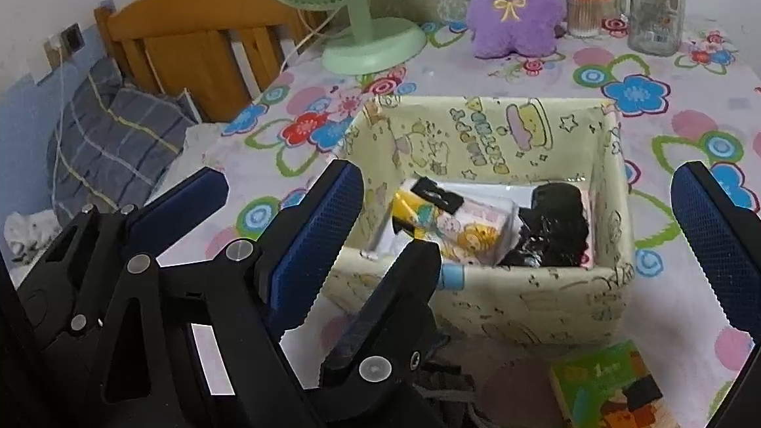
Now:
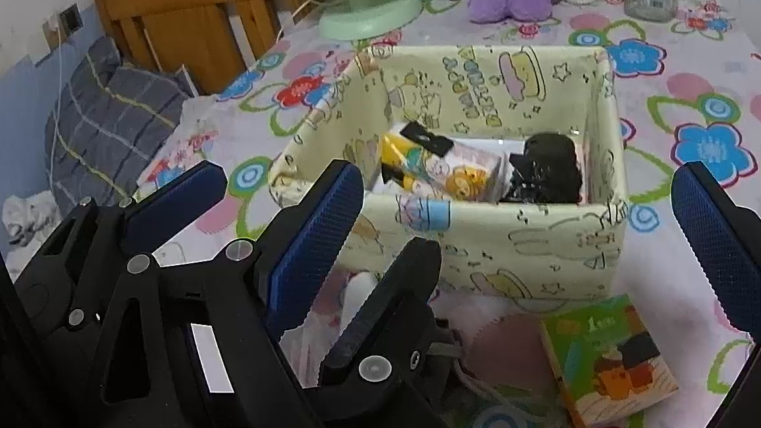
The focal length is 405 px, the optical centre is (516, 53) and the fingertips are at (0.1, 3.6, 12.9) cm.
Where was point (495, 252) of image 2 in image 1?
[506, 308]
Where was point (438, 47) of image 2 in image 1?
[445, 98]
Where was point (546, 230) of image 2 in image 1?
[556, 291]
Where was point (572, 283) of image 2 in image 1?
[579, 331]
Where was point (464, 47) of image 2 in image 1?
[471, 98]
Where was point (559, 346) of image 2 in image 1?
[567, 391]
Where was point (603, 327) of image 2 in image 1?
[609, 372]
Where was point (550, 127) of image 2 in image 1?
[556, 174]
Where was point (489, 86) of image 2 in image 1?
[496, 137]
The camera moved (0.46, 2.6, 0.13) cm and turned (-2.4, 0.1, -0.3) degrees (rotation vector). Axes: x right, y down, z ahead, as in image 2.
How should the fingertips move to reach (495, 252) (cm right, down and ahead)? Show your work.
Same point in image 1: (506, 308)
Lens distortion: too large to triangulate
Estimated depth ~ 18.9 cm
Right of the camera ~ -1.0 cm
Down from the camera ~ 10.1 cm
From the fingertips = (right, down, depth) - fingertips = (-1.0, 10.1, 18.9) - (0.1, 3.6, 12.9) = (-1.1, 6.5, 6.0) cm
Is that point where the fingertips would close? no
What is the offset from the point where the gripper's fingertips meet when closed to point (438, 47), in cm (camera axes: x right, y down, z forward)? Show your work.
Same point in image 1: (445, 98)
Lens distortion: small
Without the rotation = (445, 98) rotated by (2.4, -0.1, 0.3) degrees = (444, 81)
Parallax in y = 81 - 47 = 34 px
Pixels from centre = 81 - 53 = 28 px
Depth = (focal length * move down - pixels from centre * move ahead) / parallax = (405 * 2.6 - 28 * 0.13) / 34 = (1053 - 3.64) / 34 = 1049.36 / 34 = 30.9 cm
Right of the camera = (x - centre x) * depth / focal length = (438 - 516) * 30.9 / 405 = -6.0 cm
Down from the camera = (y - centre y) * depth / focal length = (47 - 53) * 30.9 / 405 = -0.5 cm
From the fingertips = (right, down, depth) - fingertips = (-6.0, -0.5, 30.9) - (0.1, 3.6, 12.9) = (-6.1, -4.1, 18.0) cm
Is that point where the fingertips would close? no
